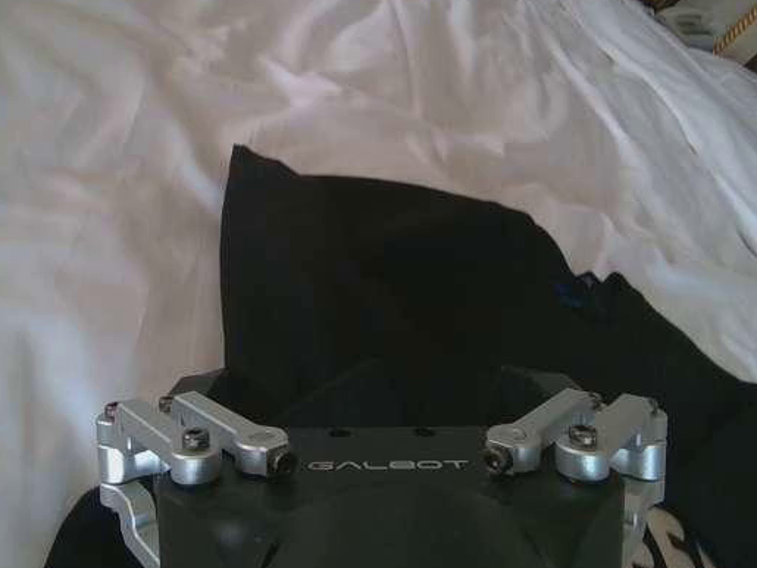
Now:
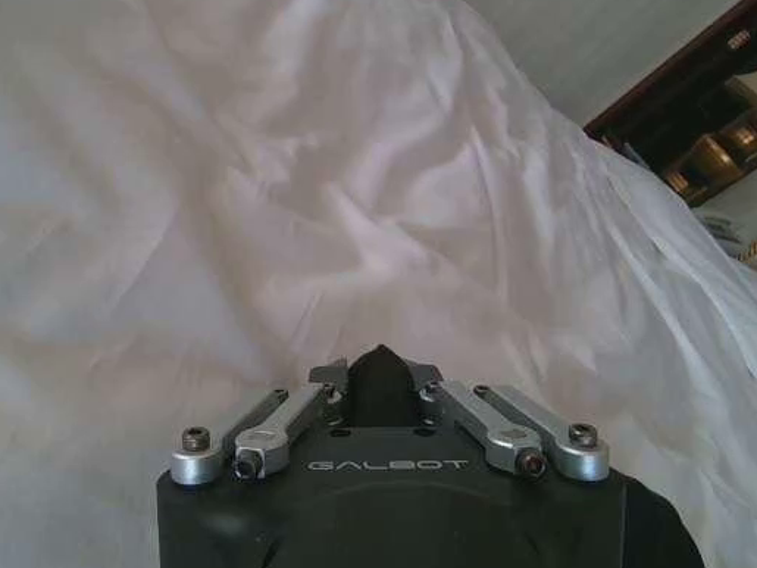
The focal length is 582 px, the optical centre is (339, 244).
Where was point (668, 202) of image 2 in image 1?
[618, 10]
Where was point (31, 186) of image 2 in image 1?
[52, 88]
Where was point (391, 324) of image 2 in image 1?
[313, 137]
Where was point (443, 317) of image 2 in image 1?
[357, 129]
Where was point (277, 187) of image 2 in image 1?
[216, 63]
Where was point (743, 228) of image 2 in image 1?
[715, 19]
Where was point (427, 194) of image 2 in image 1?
[345, 47]
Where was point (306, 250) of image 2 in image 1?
[246, 102]
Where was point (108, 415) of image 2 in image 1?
[136, 202]
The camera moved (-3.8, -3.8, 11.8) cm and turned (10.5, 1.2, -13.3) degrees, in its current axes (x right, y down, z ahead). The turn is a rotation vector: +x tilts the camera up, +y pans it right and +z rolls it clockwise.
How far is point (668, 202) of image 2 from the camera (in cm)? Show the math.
Same point in image 1: (618, 10)
Lens distortion: small
Without the rotation = (618, 10) rotated by (-10.5, -1.2, 13.3) degrees = (623, 191)
Disparity in x = 623 - 668 = -45 px
Pixels from centre = 623 - 339 = 284 px
Depth = (focal length * move right - pixels from centre * move ahead) / disparity = (582 * (-3.8) - 284 * 11.8) / (-45) = (-2211.6 - 3351.2) / (-45) = -5562.8 / (-45) = 123.6 cm
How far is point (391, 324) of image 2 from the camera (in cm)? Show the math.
Same point in image 1: (313, 137)
Lens distortion: small
Without the rotation = (313, 137) rotated by (-10.5, -1.2, 13.3) degrees = (314, 239)
Disparity in y = 239 - 324 = -85 px
Pixels from centre = 239 - 244 = -5 px
Depth = (focal length * move down - pixels from centre * move ahead) / disparity = (582 * (-3.8) - (-5) * 11.8) / (-85) = (-2211.6 - (-59)) / (-85) = -2152.6 / (-85) = 25.3 cm
